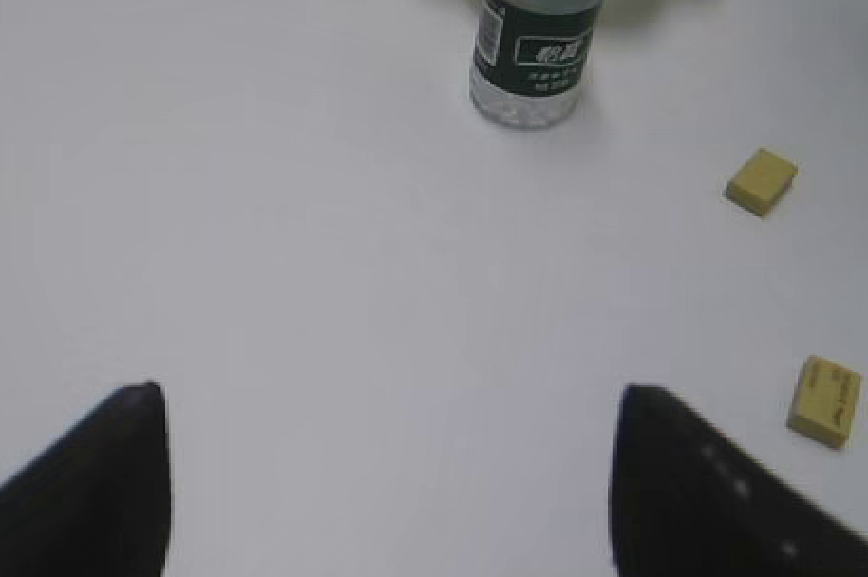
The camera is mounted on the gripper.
> Give the horizontal offset in the image from the fingertips to the small yellow eraser at pixel (829, 388). Report lengths in inches.
Right 7.3 inches
> Along the gripper's pointing direction, would the small yellow eraser at pixel (829, 388) lie beyond a 3.9 inches advance? (Y/N)
Y
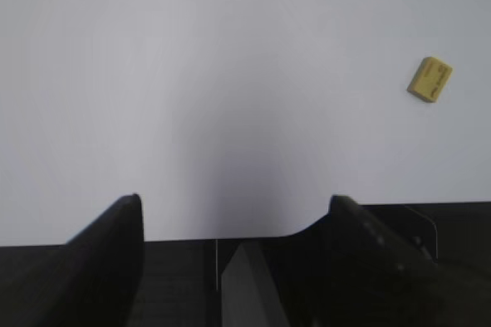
> Give the horizontal offset in the image from the fingertips to the small yellow eraser at pixel (430, 78). Report lengths in inches.
Right 6.3 inches
> Along the gripper's pointing direction, would the small yellow eraser at pixel (430, 78) lie beyond a 10 inches advance? (Y/N)
N
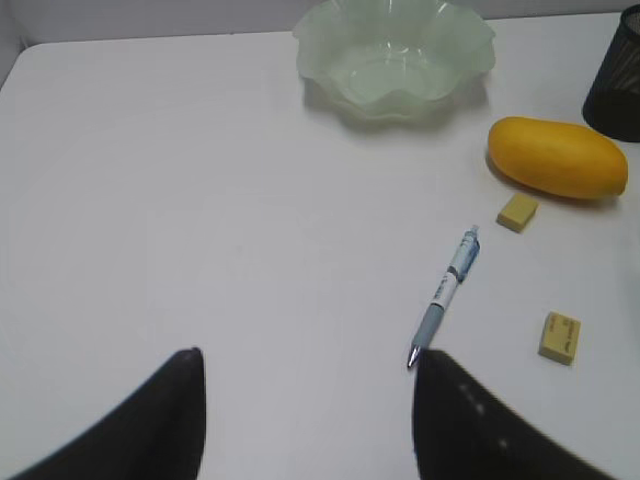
> Give the horizontal offset in the image from the fingertips to the eraser at pixel (560, 336). Report lengths in inches.
Right 7.2 inches
> Along the gripper's pointing direction, would the blue-grey pen at pixel (469, 247) lie beyond a 6 inches advance? (Y/N)
Y
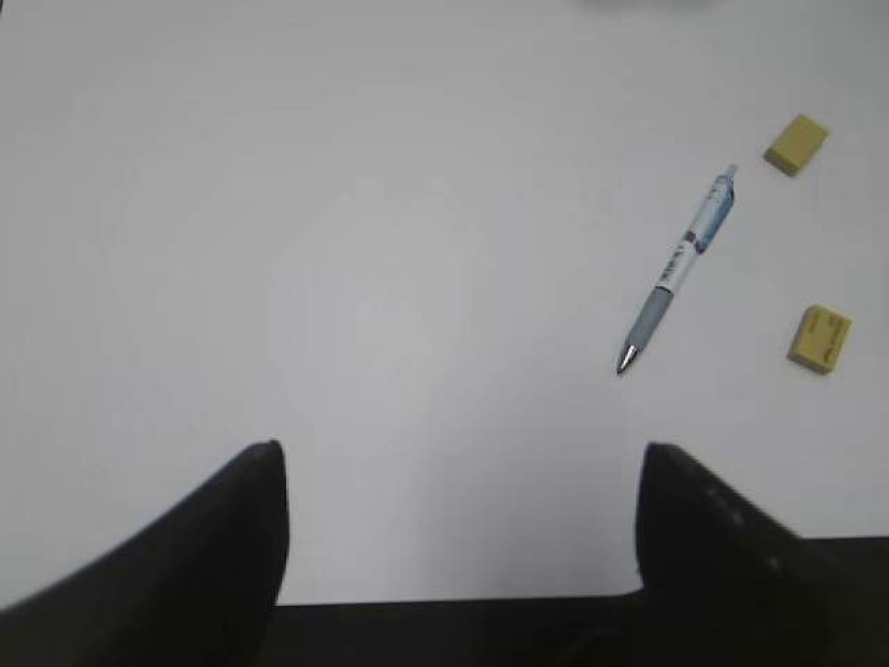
> Give the horizontal offset in the image from the fingertips to the blue-grey pen at pixel (714, 209). Report lengths in inches.
Right 6.0 inches
> Along the gripper's pointing direction, would the eraser at pixel (823, 332) lie beyond a 20 inches advance? (Y/N)
N
